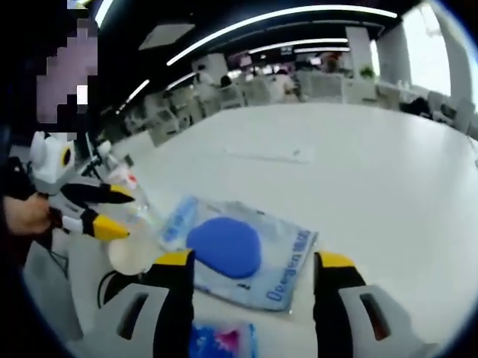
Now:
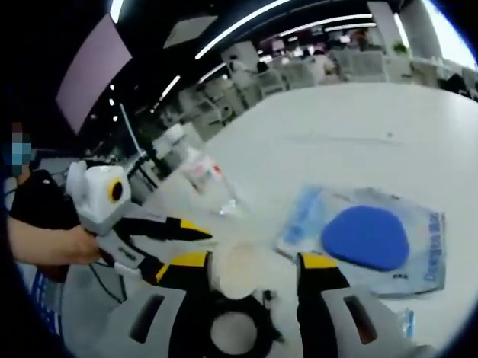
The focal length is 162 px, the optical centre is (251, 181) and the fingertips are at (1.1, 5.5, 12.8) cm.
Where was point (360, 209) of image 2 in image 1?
[223, 220]
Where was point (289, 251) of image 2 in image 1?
[165, 247]
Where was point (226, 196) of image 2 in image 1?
[141, 201]
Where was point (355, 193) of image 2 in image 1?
[226, 206]
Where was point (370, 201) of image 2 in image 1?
[237, 214]
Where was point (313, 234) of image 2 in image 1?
[183, 236]
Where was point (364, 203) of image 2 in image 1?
[230, 215]
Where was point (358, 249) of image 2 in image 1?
[210, 253]
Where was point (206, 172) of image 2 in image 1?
[123, 180]
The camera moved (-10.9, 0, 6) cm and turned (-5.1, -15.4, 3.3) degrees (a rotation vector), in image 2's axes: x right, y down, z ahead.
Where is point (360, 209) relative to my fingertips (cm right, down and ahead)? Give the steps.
In image 1: (223, 220)
Lens distortion: too large to triangulate
Depth by eye ~ 16.3 cm
Right of the camera ~ 13.2 cm
Down from the camera ~ 3.3 cm
Offset = (right, down, depth) - fingertips = (13.2, 3.3, 16.3) - (1.1, 5.5, 12.8) = (12.1, -2.2, 3.5) cm
Is that point where the fingertips would close? no
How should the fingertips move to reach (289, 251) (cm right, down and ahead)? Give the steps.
In image 1: (165, 247)
Lens distortion: too large to triangulate
Depth by eye ~ 17.5 cm
Right of the camera ~ 4.5 cm
Down from the camera ~ 8.3 cm
Offset = (right, down, depth) - fingertips = (4.5, 8.3, 17.5) - (1.1, 5.5, 12.8) = (3.4, 2.8, 4.7) cm
Is that point where the fingertips would close? no
